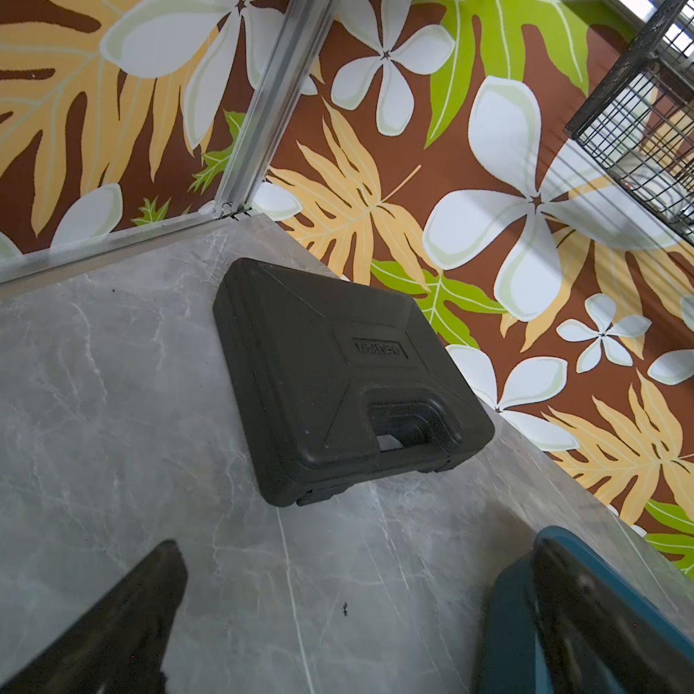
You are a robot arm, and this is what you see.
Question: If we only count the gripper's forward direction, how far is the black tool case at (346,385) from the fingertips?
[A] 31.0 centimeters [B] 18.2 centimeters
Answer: [B] 18.2 centimeters

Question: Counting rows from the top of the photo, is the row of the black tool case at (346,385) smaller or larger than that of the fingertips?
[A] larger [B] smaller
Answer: [B] smaller

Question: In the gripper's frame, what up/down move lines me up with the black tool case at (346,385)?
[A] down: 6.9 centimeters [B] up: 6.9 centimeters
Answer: [A] down: 6.9 centimeters

